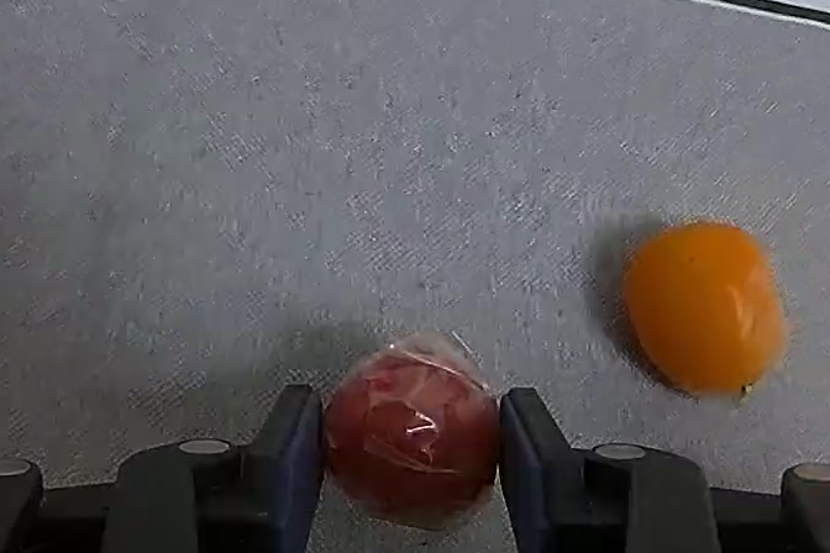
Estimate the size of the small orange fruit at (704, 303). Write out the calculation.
True span ≈ 4.0 cm
Endpoints: (704, 220), (704, 395)
Span in pixels = 395 - 220 = 175 px
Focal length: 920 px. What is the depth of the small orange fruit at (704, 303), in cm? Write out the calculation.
Depth = focal length * true span / span in pixels = 920 * 4.0 / 175 = 21.0 cm
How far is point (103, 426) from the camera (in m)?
0.180
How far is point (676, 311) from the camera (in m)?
0.194
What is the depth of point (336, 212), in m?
0.214
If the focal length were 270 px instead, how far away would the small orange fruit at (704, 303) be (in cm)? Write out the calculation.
Depth = focal length * true span / span in pixels = 270 * 4.0 / 175 = 6.2 cm
